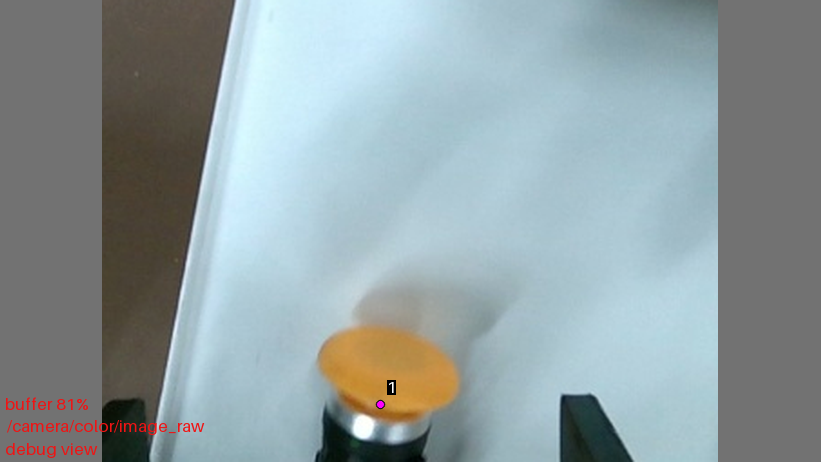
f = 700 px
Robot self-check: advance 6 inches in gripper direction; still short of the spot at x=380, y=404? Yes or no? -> no
